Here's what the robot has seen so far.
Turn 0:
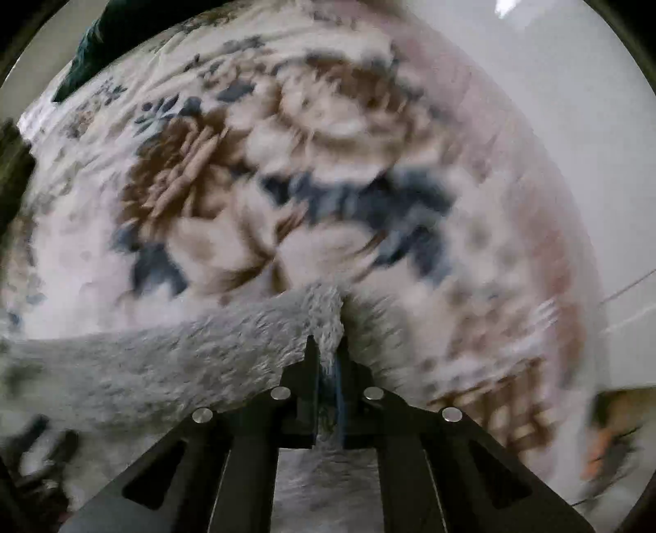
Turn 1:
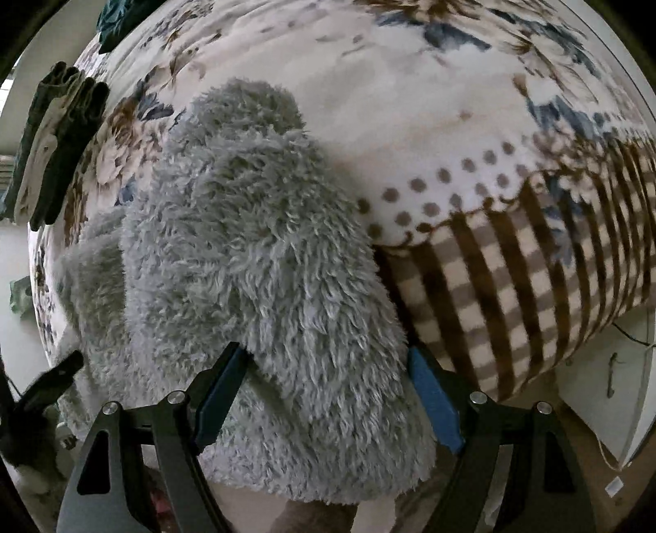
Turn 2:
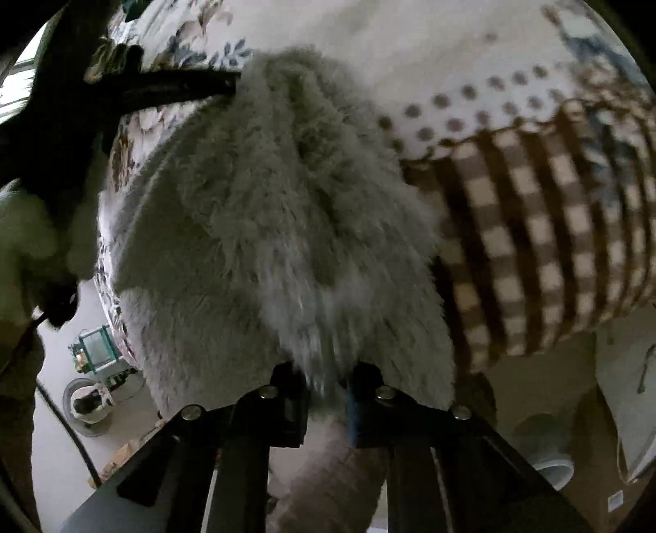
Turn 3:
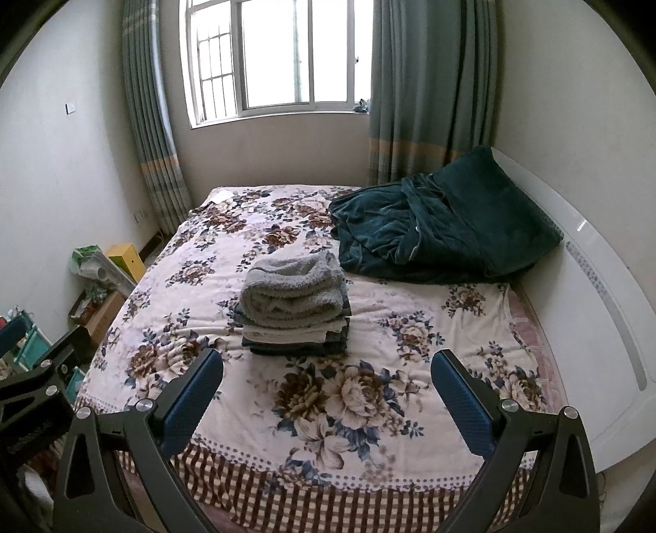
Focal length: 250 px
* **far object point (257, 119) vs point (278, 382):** point (257, 119)
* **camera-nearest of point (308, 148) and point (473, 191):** point (473, 191)
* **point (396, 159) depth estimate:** 58.6 inches
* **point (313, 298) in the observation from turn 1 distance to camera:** 4.1 inches
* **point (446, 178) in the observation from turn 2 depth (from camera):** 4.6 inches
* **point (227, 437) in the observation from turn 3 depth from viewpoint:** 20.9 inches
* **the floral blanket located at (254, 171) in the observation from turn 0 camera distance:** 6.8 inches
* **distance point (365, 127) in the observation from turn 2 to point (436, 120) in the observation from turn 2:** 1.6 inches
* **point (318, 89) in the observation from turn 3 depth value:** 56.3 inches
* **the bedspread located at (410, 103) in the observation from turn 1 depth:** 5.1 inches
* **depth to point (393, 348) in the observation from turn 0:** 5.7 inches
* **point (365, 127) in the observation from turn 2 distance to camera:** 4.7 inches
